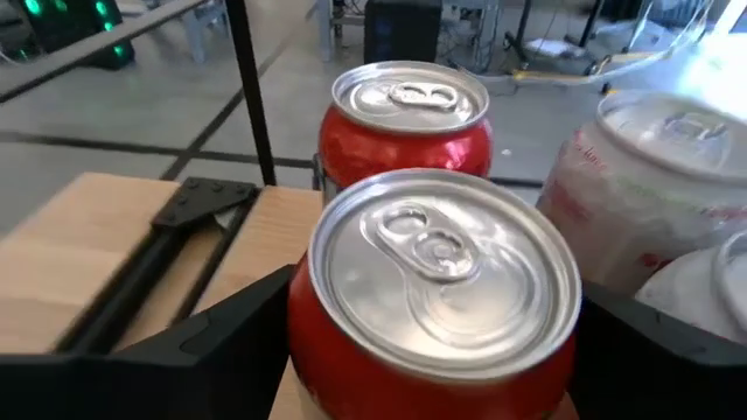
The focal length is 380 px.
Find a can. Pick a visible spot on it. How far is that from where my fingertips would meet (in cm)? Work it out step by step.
Where the fingertips would meet: pixel (411, 280), depth ≈ 11.0 cm
Can: pixel (434, 302), depth ≈ 7.2 cm
Ahead = object depth - fingertip depth = 7.2 - 11.0 = -3.8 cm
Right of the fingertips ≈ 0.1 cm
Down from the fingertips ≈ -0.2 cm
Straight-line distance = √(ahead² + right² + down²) = √((-3.8)² + 0.1² + (-0.2)²) = 3.8 cm
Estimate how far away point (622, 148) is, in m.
0.120
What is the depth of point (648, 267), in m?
0.124
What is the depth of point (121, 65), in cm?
249.9
